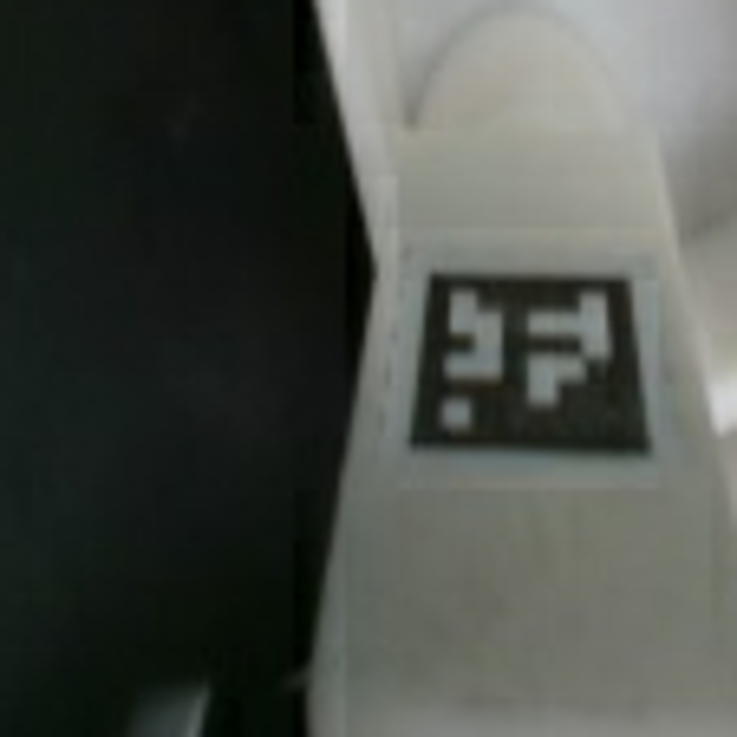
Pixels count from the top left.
[request] Pixel 361,172 vs pixel 225,120: is the first one nearer the camera? Answer in JSON.
[reply] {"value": true}
[request] Taking depth into account, what's the distance between pixel 225,120 and pixel 127,590 (cm)? No need to be exact. Answer in JSON.
[reply] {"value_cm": 5}
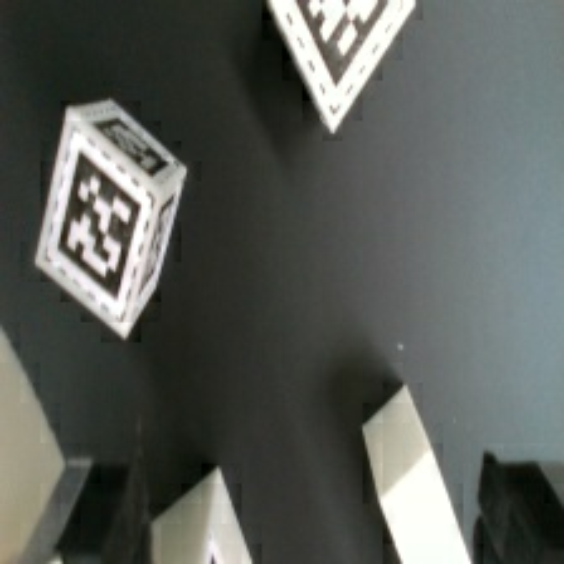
[request] Pixel 114,227 vs pixel 164,295: is the first one nearer the camera? Answer in JSON.
[reply] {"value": true}
[request] Taking depth into account, what's the distance between pixel 537,278 and pixel 114,227 (cm)? No need to be exact. Answer in JSON.
[reply] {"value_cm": 16}
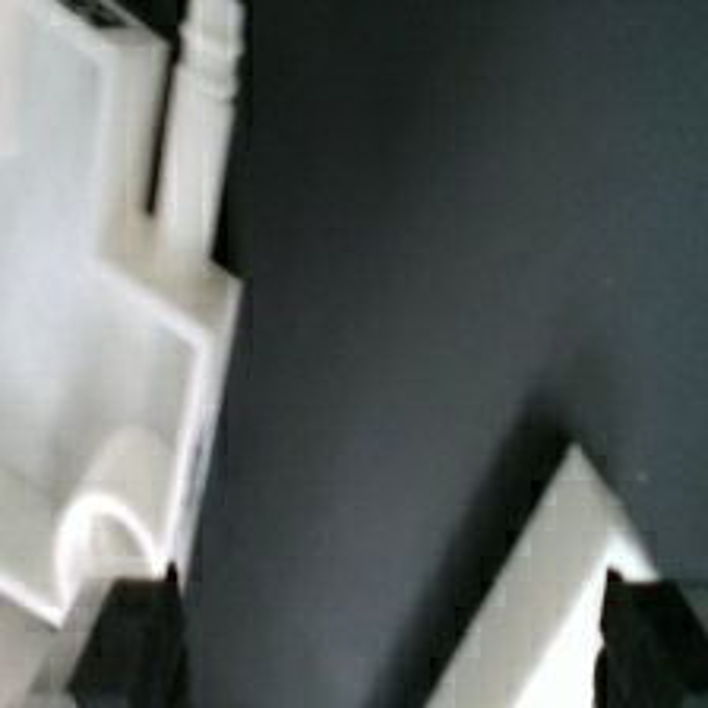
[request] Pixel 387,222 vs pixel 371,655: is the first one nearer the camera? Answer in JSON.
[reply] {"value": true}
[request] Taking depth into account, what's the distance between pixel 456,428 and pixel 371,655 (cm)? No need to be exact. Answer in JSON.
[reply] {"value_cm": 6}
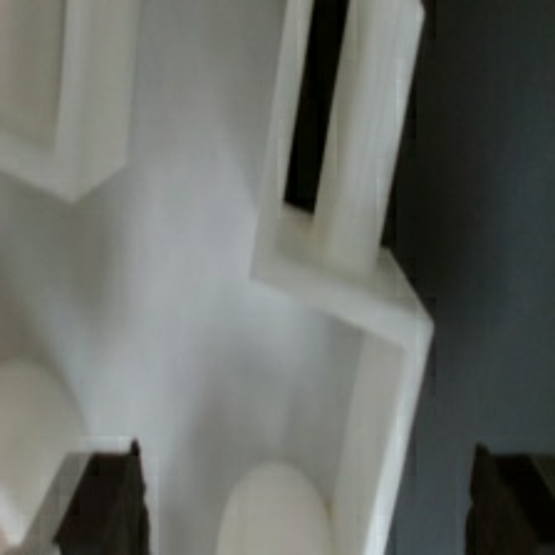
[request] Taking depth into account, what's the distance between pixel 419,120 and pixel 204,226 (cm)? No need to be exact. Answer in JSON.
[reply] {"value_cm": 6}
